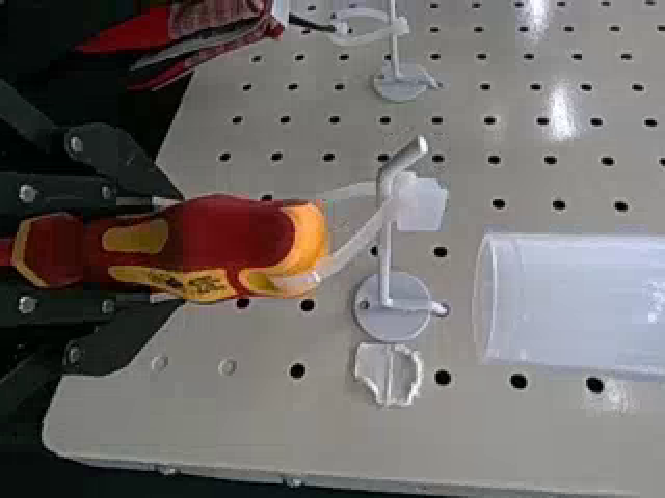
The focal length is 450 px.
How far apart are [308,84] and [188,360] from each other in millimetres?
179

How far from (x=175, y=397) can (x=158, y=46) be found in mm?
172

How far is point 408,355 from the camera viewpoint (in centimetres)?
18.0

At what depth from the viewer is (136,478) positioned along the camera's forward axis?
192 millimetres

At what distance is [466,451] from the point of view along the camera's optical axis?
16.1 centimetres

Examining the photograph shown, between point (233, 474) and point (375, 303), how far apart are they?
86 millimetres

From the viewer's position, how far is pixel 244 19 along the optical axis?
213 mm

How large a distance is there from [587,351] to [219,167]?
0.21 meters

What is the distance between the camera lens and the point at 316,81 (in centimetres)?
28.1

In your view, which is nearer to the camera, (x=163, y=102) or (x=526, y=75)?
(x=526, y=75)

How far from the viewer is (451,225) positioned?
0.699ft

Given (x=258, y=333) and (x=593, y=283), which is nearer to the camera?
(x=593, y=283)

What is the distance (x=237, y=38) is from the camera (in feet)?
0.71

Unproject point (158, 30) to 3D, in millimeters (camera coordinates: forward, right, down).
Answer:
(230, -86, -110)

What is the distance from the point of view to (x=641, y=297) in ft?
0.28

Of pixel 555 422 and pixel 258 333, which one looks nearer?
pixel 555 422

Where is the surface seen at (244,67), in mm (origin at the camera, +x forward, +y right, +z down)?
(296, -57, -118)
